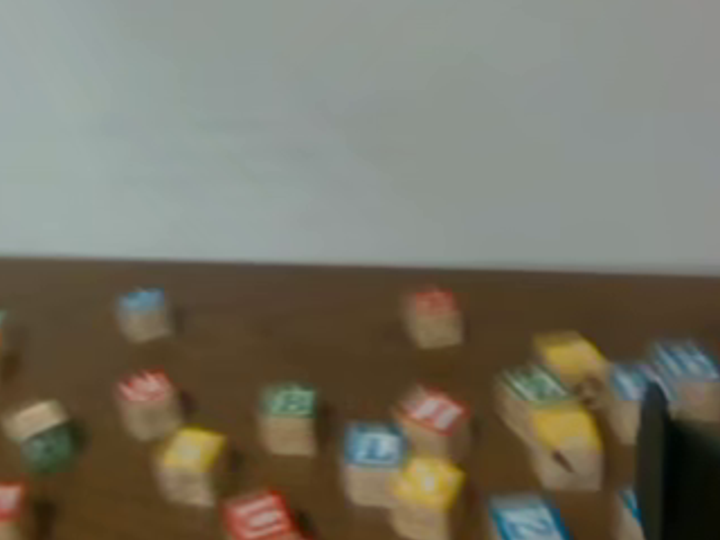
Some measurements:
In image coordinates, the blue-faced cube seen at [374, 446] lies on the following side of the gripper: right.
From the yellow block seen at [430, 480], the jaws are off to the left as seen in the photo.
